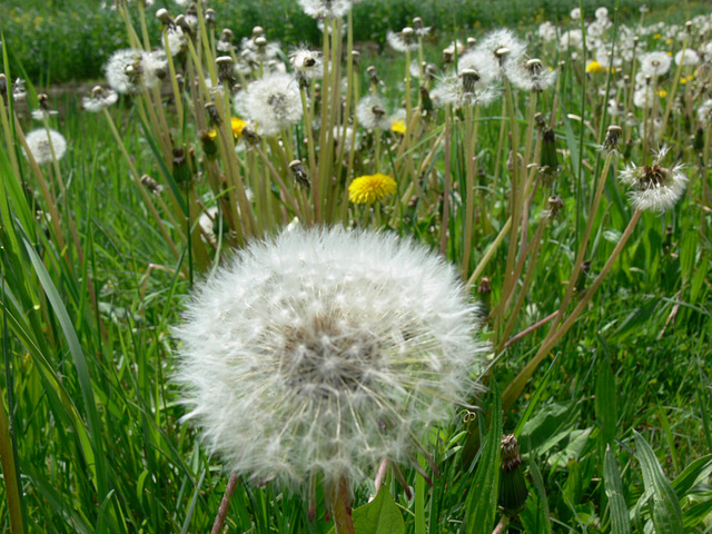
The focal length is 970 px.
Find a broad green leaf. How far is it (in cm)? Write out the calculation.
Position in the image: (605, 402)
Edge pixels: (602, 450), (604, 357)
Span in pixels = sqrt((604 - 602)^2 + (450 - 357)^2) = 93 px
True span ≈ 5.0 cm
Distance from the camera = focal length * true span / span in pixels = 970 * 5.0 / 93 = 52.2 cm
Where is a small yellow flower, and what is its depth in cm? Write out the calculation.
Position in the image: (371, 188)
Edge pixels: (348, 194), (395, 183)
Span in pixels = sqrt((395 - 348)^2 + (194 - 183)^2) = 48 px
True span ≈ 3.6 cm
Distance from the camera = focal length * true span / span in pixels = 970 * 3.6 / 48 = 72.8 cm
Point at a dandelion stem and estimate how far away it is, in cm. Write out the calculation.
Position in the image: (566, 325)
Edge pixels: (504, 409), (640, 211)
Span in pixels = sqrt((640 - 504)^2 + (409 - 211)^2) = 240 px
True span ≈ 13.8 cm
Distance from the camera = focal length * true span / span in pixels = 970 * 13.8 / 240 = 55.8 cm
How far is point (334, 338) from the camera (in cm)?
40.6
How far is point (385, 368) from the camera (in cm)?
40.0
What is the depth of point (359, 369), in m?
0.403
